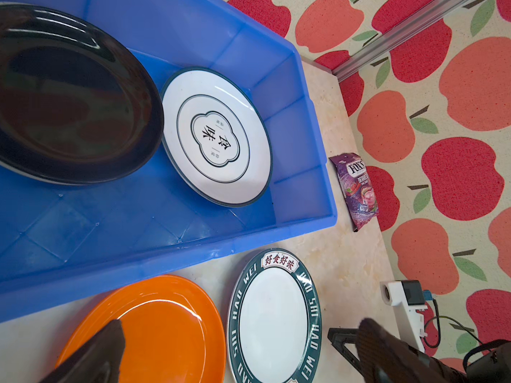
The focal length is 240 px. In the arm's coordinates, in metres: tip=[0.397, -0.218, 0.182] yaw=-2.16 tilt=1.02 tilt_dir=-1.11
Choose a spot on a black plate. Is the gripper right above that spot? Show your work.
Black plate: pixel (40, 88)
Spot straight below the gripper: (125, 309)
Gap right in the picture ≈ -0.094 m
Gap up in the picture ≈ 0.156 m
Picture right, in the arm's axes = (cos(yaw), sin(yaw)) = (cos(-2.16), sin(-2.16)) = (-0.556, -0.831)
Picture up, in the arm's axes = (-sin(yaw), cos(yaw)) = (0.831, -0.556)
Move = gap right × picture right + gap up × picture up = -0.094 × (-0.556, -0.831) + 0.156 × (0.831, -0.556) = (0.182, -0.009) m
Target = tip + move = (0.397, -0.218) + (0.182, -0.009) = (0.579, -0.227) m
Length of the move = √(0.182² + (-0.009)²) = 0.182 m
Lined up (within 0.02 m)? 0.182 ≥ 0.02, so no
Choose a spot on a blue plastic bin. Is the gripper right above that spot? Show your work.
Blue plastic bin: pixel (14, 245)
Spot straight below the gripper: (125, 309)
Gap right in the picture ≈ -0.082 m
Gap up in the picture ≈ 0.044 m
Picture right, in the arm's axes = (cos(yaw), sin(yaw)) = (cos(-2.16), sin(-2.16)) = (-0.556, -0.831)
Picture up, in the arm's axes = (-sin(yaw), cos(yaw)) = (0.831, -0.556)
Move = gap right × picture right + gap up × picture up = -0.082 × (-0.556, -0.831) + 0.044 × (0.831, -0.556) = (0.082, 0.044) m
Target = tip + move = (0.397, -0.218) + (0.082, 0.044) = (0.479, -0.174) m
Length of the move = √(0.082² + 0.044²) = 0.093 m
Lined up (within 0.02 m)? 0.093 ≥ 0.02, so no
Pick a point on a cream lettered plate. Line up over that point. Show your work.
Cream lettered plate: pixel (216, 145)
Spot straight below the gripper: (125, 309)
Gap right in the picture ≈ 0.083 m
Gap up in the picture ≈ 0.180 m
Picture right, in the arm's axes = (cos(yaw), sin(yaw)) = (cos(-2.16), sin(-2.16)) = (-0.556, -0.831)
Picture up, in the arm's axes = (-sin(yaw), cos(yaw)) = (0.831, -0.556)
Move = gap right × picture right + gap up × picture up = 0.083 × (-0.556, -0.831) + 0.180 × (0.831, -0.556) = (0.103, -0.169) m
Target = tip + move = (0.397, -0.218) + (0.103, -0.169) = (0.500, -0.387) m
Length of the move = √(0.103² + (-0.169)²) = 0.198 m
Lined up before moving (within 0.02 m)? 0.198 ≥ 0.02, so no
